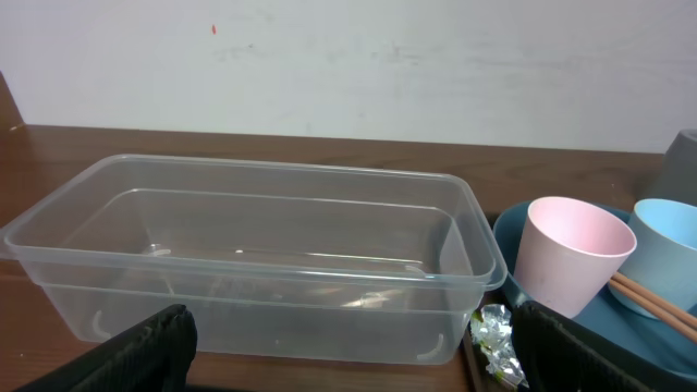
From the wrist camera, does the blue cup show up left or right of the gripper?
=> right
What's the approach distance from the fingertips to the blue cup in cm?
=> 15.1
